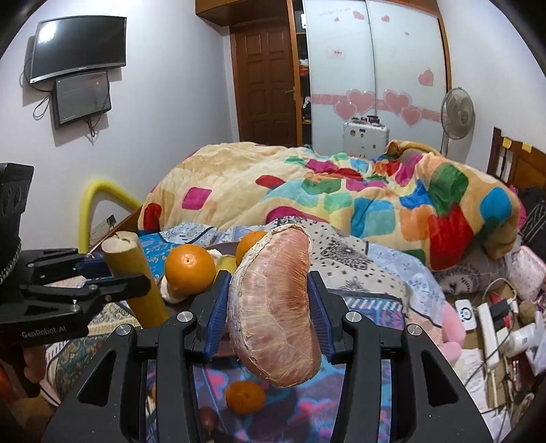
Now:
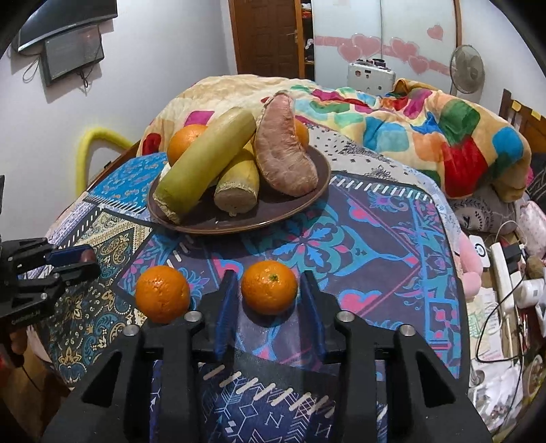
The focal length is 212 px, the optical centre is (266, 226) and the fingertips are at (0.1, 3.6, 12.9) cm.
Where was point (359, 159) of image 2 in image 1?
[336, 272]
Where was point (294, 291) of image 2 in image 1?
[262, 403]
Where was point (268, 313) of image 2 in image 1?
[244, 413]
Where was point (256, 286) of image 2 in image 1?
[235, 399]
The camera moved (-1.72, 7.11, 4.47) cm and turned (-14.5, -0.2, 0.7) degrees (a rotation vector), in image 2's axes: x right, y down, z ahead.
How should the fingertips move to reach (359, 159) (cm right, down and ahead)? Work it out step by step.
Same point in image 1: (336, 272)
Lens distortion: too large to triangulate
Estimated depth ≈ 22.6 cm
Right of the camera ≈ 11.0 cm
Down from the camera ≈ -7.9 cm
Offset = (right, down, depth) - fingertips = (11.0, -7.9, 22.6) - (0.1, 3.6, 12.9) = (10.9, -11.5, 9.7) cm
Is that point where the fingertips would close? no
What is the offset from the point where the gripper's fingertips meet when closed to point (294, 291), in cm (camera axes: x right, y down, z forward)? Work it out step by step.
Same point in image 1: (262, 403)
Lens distortion: too large to triangulate
Estimated depth ≈ 11.5 cm
Right of the camera ≈ 1.6 cm
Down from the camera ≈ 3.7 cm
Offset = (right, down, depth) - fingertips = (1.6, 3.7, 11.5) - (0.1, 3.6, 12.9) = (1.5, 0.1, -1.4) cm
Is that point where the fingertips would close? yes
